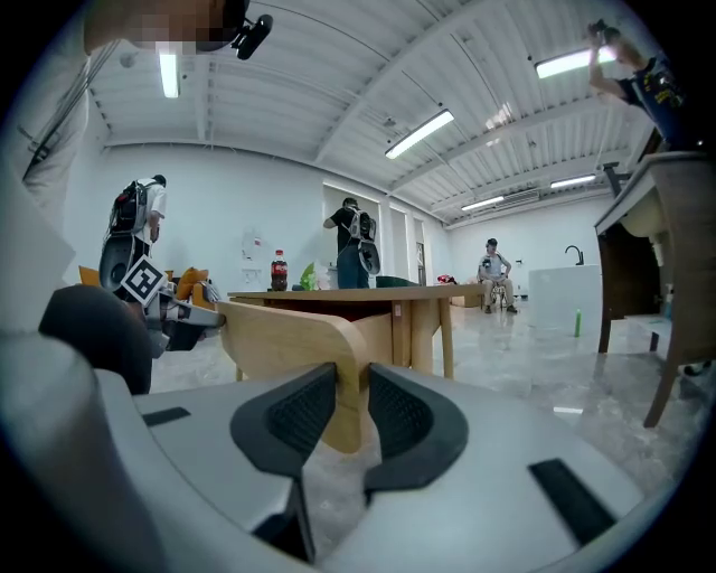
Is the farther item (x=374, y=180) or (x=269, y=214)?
(x=374, y=180)

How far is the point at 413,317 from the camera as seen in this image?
0.793 feet

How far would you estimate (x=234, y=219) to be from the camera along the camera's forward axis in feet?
6.776

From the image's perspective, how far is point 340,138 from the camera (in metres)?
2.301

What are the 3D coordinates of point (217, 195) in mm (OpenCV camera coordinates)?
(-2029, -1272, 1922)

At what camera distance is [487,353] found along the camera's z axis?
907mm

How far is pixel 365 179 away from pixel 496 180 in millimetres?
3205

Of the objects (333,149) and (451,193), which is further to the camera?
(451,193)

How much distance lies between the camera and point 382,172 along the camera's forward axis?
328.0cm

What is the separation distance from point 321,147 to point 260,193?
49.89 inches

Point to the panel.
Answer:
(301, 351)

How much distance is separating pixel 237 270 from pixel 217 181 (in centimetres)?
142.7

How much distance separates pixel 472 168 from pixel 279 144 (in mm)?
3848

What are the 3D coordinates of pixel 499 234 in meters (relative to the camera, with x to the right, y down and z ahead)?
(4.030, -1.324, 3.817)

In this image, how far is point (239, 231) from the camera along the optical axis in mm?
2113

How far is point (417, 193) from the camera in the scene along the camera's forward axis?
4026 mm

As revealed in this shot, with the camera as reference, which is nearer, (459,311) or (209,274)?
(209,274)

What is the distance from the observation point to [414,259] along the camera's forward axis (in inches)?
173.06
